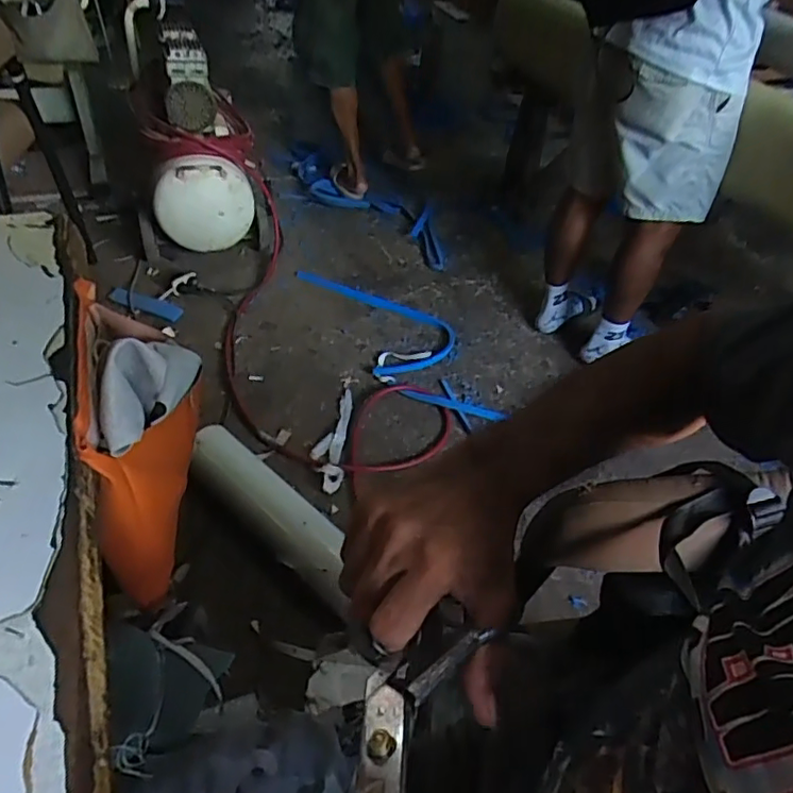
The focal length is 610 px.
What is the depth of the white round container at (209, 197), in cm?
169.4
